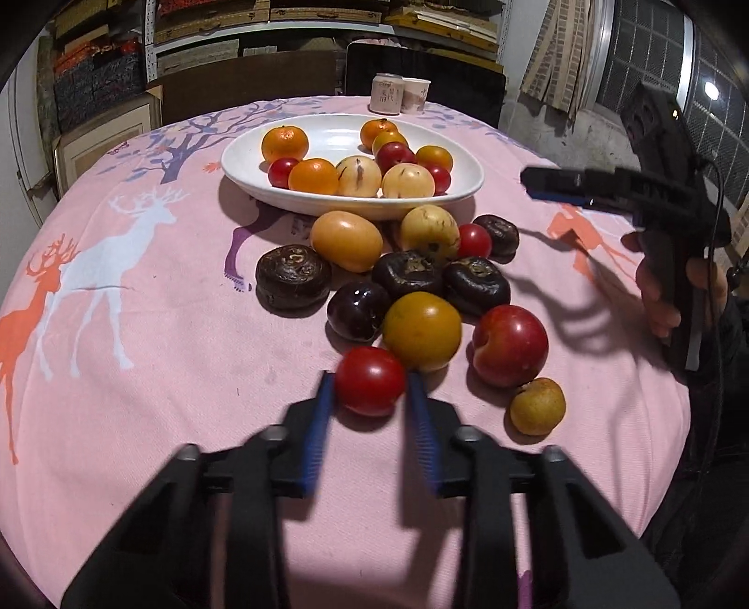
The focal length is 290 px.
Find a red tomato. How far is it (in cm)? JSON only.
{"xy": [370, 377], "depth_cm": 10.6}
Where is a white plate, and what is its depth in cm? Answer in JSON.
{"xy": [334, 134], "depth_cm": 32.2}
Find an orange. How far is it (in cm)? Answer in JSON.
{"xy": [282, 142], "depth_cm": 22.9}
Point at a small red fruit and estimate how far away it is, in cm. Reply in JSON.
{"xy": [510, 341], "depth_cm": 11.8}
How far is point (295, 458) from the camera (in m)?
0.07
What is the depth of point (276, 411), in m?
0.12
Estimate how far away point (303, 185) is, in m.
0.19
